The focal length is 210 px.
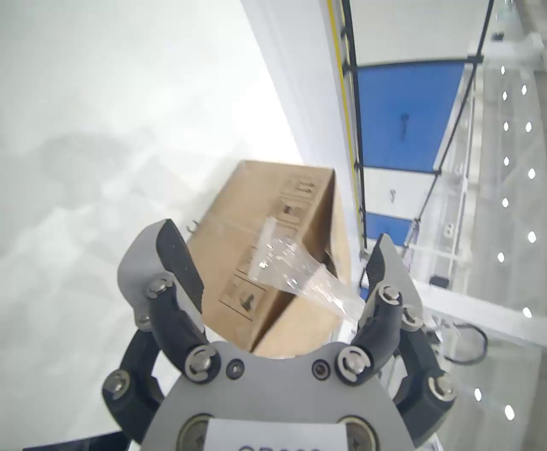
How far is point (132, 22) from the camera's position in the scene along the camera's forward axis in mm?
178

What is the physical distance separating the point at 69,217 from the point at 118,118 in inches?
4.19

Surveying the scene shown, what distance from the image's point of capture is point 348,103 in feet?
7.59

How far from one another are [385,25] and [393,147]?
137.0 centimetres

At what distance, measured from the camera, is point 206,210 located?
1.019 feet

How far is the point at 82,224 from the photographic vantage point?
189 mm

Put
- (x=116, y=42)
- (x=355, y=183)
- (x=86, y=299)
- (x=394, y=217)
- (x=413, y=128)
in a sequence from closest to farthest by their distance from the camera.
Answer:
(x=116, y=42) → (x=86, y=299) → (x=413, y=128) → (x=355, y=183) → (x=394, y=217)

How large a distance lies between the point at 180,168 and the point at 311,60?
1.76 meters

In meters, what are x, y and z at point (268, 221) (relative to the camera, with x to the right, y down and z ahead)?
(-0.013, -0.005, 0.257)

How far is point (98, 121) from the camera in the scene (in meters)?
0.18

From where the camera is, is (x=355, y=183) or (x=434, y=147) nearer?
(x=434, y=147)

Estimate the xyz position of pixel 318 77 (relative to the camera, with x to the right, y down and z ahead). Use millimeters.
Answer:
(314, -1219, 1646)

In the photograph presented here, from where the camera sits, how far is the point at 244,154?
1.141 feet

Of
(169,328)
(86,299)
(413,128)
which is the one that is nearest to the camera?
(169,328)

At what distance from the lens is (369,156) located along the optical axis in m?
2.90

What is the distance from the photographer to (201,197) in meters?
0.30

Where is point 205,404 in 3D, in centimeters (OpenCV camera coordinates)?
(-2.0, 4.7, 5.1)

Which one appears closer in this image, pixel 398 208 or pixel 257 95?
pixel 257 95

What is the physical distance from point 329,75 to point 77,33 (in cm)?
212.5

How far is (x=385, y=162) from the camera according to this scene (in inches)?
112.43

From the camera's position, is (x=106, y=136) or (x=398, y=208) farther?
(x=398, y=208)

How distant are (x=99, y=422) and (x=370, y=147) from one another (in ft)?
10.42

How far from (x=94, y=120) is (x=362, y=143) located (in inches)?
119.83
